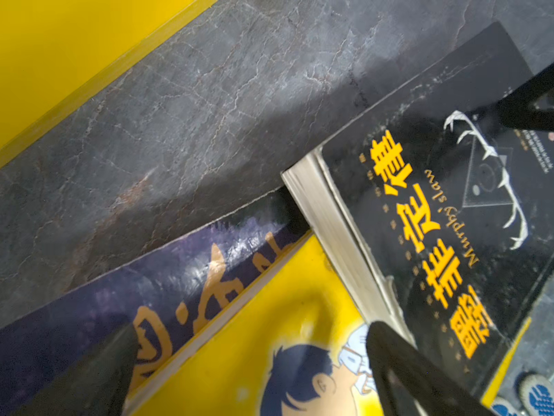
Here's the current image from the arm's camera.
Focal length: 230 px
Question: Along the camera's left-right direction, which way would the black book near (450,216) have to move to get farther from the yellow book near (234,360): left or right?
Answer: right

Question: Would nudging the camera leftward bring the black book near (450,216) closer to the middle of the view?
Answer: no

Question: Sliding a ruler held flat across the picture from its top edge downward, which of the yellow book near (234,360) or the black book near (450,216) does the ruler reach first?
Answer: the black book

